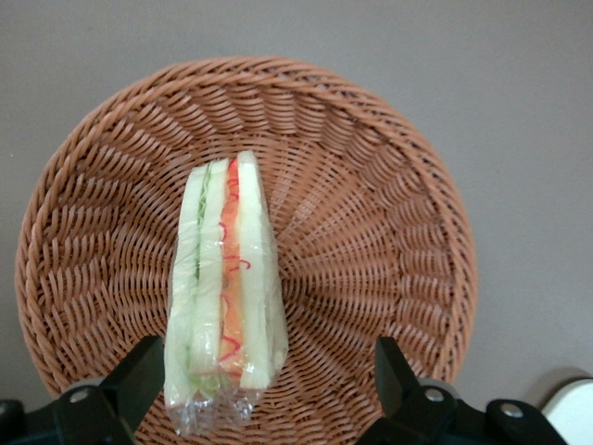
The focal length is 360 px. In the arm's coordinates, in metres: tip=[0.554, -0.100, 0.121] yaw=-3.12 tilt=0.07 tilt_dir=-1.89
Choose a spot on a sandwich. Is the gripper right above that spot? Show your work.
Sandwich: at (224, 297)
Spot straight below the gripper: (273, 333)
Gap right in the picture ≈ -0.024 m
Gap up in the picture ≈ 0.018 m
Picture right, in the arm's axes = (cos(yaw), sin(yaw)) = (cos(-3.12), sin(-3.12)) = (-1.000, -0.022)
Picture up, in the arm's axes = (-sin(yaw), cos(yaw)) = (0.022, -1.000)
Move = gap right * picture right + gap up * picture up = -0.024 * (-1.000, -0.022) + 0.018 * (0.022, -1.000) = (0.024, -0.017) m
Target = tip + move = (0.554, -0.100) + (0.024, -0.017) = (0.578, -0.117) m
Length of the move = sqrt(0.024^2 + (-0.017)^2) = 0.029 m
Lined up (within 0.02 m)? 0.029 >= 0.02, so no
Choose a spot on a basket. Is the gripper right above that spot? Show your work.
Basket: at (371, 223)
Spot straight below the gripper: (273, 333)
Gap right in the picture ≈ 0.069 m
Gap up in the picture ≈ 0.045 m
Picture right, in the arm's axes = (cos(yaw), sin(yaw)) = (cos(-3.12), sin(-3.12)) = (-1.000, -0.022)
Picture up, in the arm's axes = (-sin(yaw), cos(yaw)) = (0.022, -1.000)
Move = gap right * picture right + gap up * picture up = 0.069 * (-1.000, -0.022) + 0.045 * (0.022, -1.000) = (-0.068, -0.047) m
Target = tip + move = (0.554, -0.100) + (-0.068, -0.047) = (0.486, -0.147) m
Length of the move = sqrt((-0.068)^2 + (-0.047)^2) = 0.083 m
Lined up (within 0.02 m)? 0.083 >= 0.02, so no
